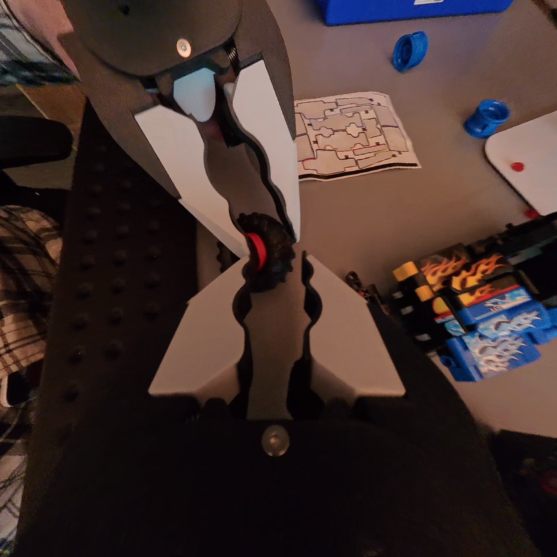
**Question:** i need the depth for the point at [43, 385]
**Answer:** 5.7 inches

**Question:** i need the depth for the point at [187, 12]
**Answer:** 4.0 inches

**Question:** i need the depth for the point at [513, 488]
**Answer:** 4.8 inches

**Question:** i need the depth for the point at [160, 38]
**Answer:** 4.0 inches

